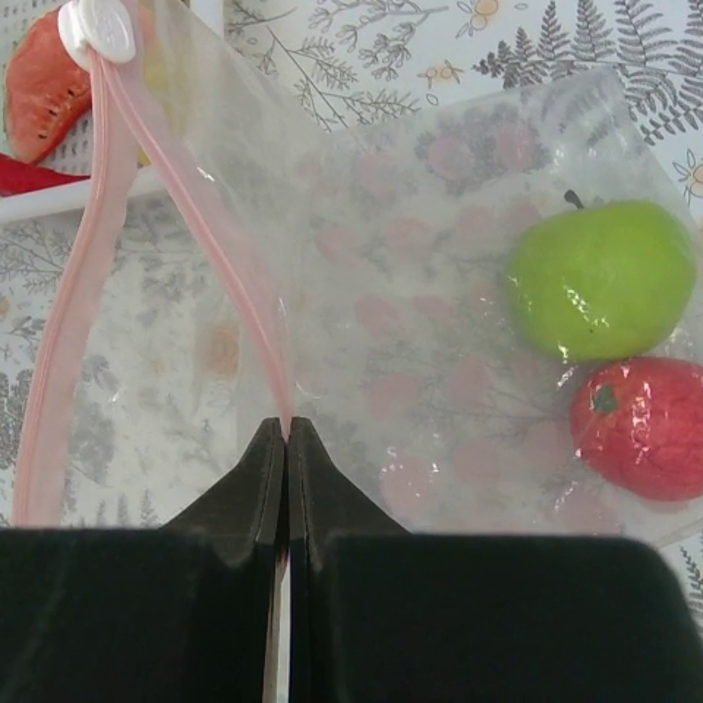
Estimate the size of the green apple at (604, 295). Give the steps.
Physical size ≈ 7.4 cm
Opposite edges: (587, 208), (618, 359)
Size in the image = √((618 - 587)² + (359 - 208)²) = 154 px
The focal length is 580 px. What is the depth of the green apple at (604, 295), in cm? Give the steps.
Depth = focal length × physical size / size in the image = 580 × 7.4 / 154 = 27.9 cm
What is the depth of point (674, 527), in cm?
29.0
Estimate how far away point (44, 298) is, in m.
0.431
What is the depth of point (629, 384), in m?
0.259
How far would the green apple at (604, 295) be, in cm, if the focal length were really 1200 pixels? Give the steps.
Depth = focal length × physical size / size in the image = 1200 × 7.4 / 154 = 57.7 cm
